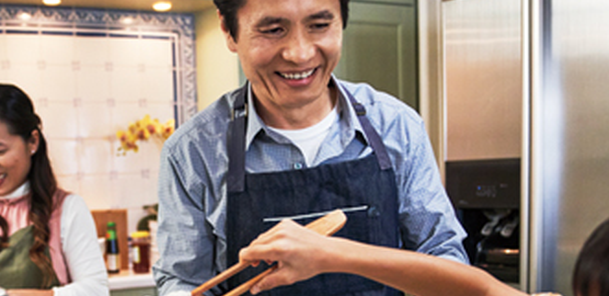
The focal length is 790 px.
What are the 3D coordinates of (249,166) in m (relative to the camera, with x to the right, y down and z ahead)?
(-0.11, 0.03, 1.49)

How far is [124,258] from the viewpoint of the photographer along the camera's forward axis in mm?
3190

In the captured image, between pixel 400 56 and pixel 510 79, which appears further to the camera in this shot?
pixel 400 56

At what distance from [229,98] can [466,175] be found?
4.81 ft

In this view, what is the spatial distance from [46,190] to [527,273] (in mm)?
1508

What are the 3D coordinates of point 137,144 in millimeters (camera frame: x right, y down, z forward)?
(-712, -16, 3315)

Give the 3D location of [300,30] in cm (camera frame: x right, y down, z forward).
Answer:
(-1, -20, 135)

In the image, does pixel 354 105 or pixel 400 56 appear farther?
pixel 400 56

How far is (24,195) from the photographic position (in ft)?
6.91

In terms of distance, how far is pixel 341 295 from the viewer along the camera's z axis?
1.44 meters

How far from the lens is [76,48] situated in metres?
3.22

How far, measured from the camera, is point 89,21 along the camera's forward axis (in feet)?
10.6

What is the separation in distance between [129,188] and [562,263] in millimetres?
1721

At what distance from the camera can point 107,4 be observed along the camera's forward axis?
3.17 meters

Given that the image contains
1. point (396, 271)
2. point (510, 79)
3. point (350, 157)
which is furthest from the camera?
point (510, 79)

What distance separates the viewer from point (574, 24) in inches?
97.8

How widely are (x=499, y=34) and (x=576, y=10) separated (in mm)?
283

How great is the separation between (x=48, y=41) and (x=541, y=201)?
197 cm

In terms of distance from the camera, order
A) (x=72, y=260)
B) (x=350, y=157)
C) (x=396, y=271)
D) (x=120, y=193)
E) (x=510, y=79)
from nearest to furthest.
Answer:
(x=396, y=271) < (x=350, y=157) < (x=72, y=260) < (x=510, y=79) < (x=120, y=193)

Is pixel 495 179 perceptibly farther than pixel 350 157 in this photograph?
Yes

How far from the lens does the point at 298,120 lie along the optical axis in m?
1.51

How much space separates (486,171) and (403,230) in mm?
1262

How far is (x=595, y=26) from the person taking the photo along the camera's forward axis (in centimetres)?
243
